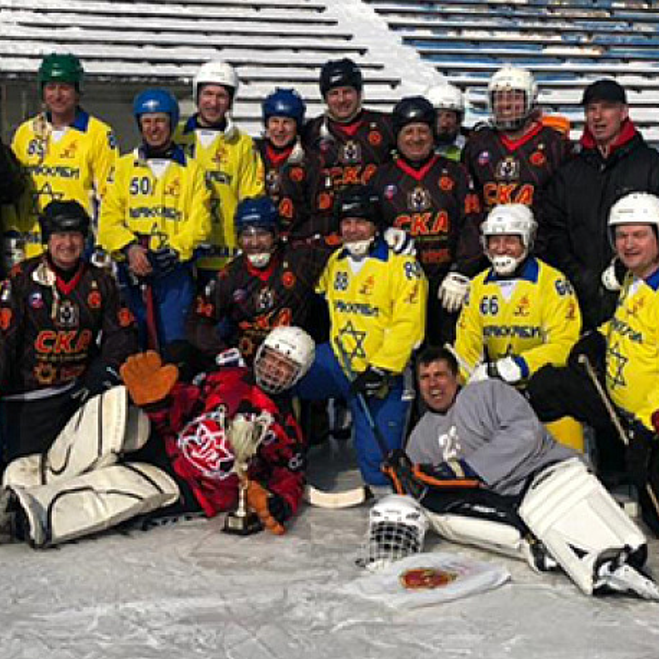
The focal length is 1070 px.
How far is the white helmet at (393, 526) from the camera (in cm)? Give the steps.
Opposite edges: (391, 493), (391, 562)
Actual size ≈ 25.8 cm
Apparent size = 562 - 493 = 69 px
Distance from the camera = focal length · actual size / apparent size = 1070 · 25.8 / 69 = 400.1 cm
